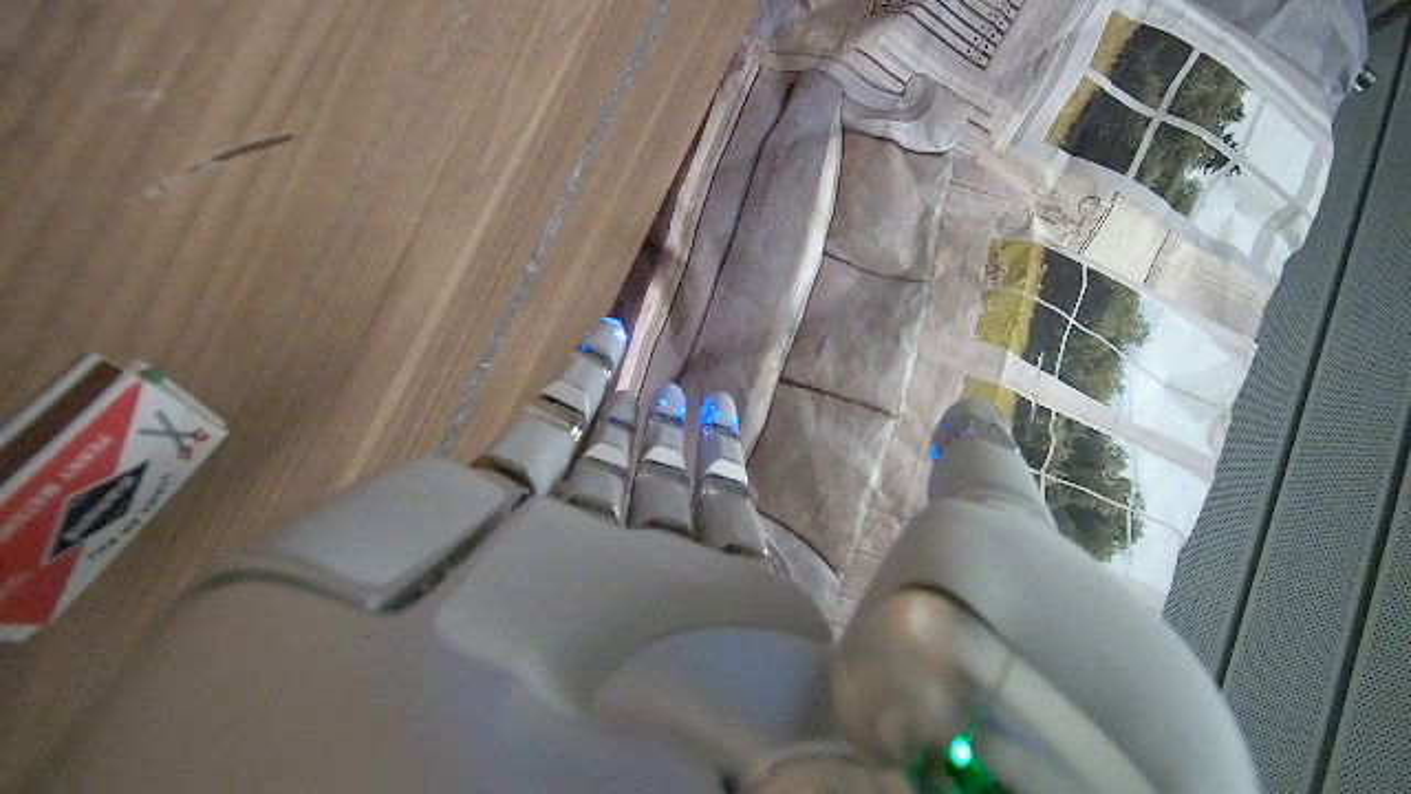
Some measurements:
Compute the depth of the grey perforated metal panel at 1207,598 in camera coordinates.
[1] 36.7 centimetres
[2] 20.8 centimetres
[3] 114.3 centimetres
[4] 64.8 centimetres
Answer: 3
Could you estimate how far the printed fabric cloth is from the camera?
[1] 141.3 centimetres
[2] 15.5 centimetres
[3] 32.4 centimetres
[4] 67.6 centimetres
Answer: 4
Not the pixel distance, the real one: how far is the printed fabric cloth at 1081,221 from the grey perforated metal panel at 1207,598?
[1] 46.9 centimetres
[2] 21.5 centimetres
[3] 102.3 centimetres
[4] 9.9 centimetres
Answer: 3
